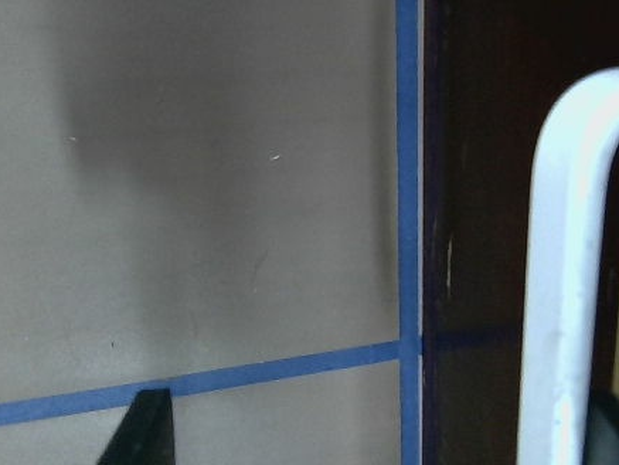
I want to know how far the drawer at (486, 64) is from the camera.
I'd estimate 241 millimetres.
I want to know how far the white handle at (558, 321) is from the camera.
I'd estimate 131 millimetres.
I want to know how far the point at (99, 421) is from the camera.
I'd estimate 294 millimetres.
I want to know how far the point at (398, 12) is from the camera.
I'd estimate 269 millimetres.
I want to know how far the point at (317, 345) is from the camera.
I'd estimate 308 millimetres.
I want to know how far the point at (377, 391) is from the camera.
I'd estimate 323 millimetres.
